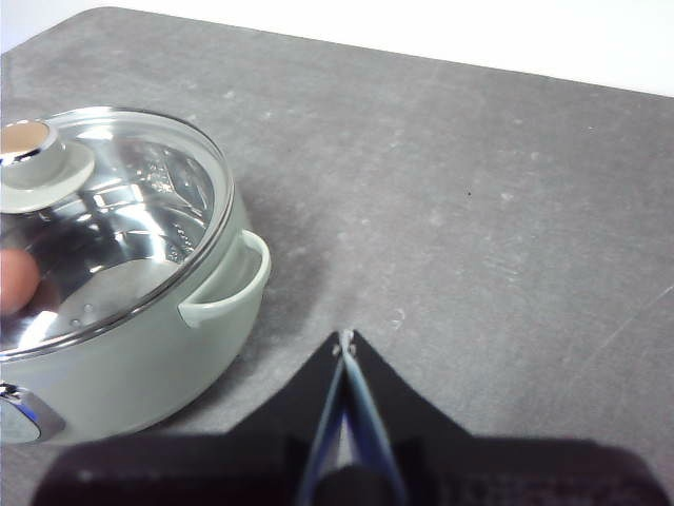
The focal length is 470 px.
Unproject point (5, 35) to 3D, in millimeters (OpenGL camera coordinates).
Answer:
(-617, 393, -856)

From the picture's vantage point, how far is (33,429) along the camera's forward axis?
0.29m

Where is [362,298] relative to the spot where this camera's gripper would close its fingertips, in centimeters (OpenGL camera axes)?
(1.6, -1.8, -30.3)

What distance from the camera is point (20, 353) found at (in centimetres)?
25.3

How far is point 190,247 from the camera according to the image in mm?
433

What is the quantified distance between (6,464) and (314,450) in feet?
1.26

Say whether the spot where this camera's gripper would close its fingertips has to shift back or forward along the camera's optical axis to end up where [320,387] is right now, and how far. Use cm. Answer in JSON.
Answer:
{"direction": "back", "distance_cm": 3.9}

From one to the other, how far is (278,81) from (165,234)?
1.165 ft

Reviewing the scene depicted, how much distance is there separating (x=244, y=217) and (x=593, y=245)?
339mm

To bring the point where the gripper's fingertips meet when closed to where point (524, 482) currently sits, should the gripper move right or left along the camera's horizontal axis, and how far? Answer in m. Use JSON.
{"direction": "right", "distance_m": 0.020}

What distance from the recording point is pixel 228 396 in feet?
1.24

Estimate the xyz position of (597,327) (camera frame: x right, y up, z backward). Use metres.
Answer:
(0.215, -0.065, -0.407)

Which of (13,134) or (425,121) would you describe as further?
(425,121)

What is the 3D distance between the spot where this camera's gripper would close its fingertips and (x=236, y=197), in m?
0.23

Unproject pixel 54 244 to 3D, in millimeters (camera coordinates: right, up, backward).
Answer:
(-247, 6, -406)

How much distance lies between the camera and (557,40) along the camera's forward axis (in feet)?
2.11

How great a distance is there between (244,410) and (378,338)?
4.85 inches

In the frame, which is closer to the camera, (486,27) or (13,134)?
(13,134)

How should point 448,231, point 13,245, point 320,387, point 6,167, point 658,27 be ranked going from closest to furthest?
point 320,387 < point 6,167 < point 13,245 < point 448,231 < point 658,27

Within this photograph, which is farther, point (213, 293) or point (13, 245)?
point (13, 245)

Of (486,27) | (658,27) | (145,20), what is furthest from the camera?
(145,20)

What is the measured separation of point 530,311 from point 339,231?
199mm

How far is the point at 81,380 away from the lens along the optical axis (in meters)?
0.28

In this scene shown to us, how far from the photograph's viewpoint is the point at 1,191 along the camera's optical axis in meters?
0.28

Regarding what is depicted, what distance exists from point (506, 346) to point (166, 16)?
83.7 centimetres

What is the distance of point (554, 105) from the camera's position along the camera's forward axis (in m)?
0.63

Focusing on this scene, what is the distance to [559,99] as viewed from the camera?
643 mm
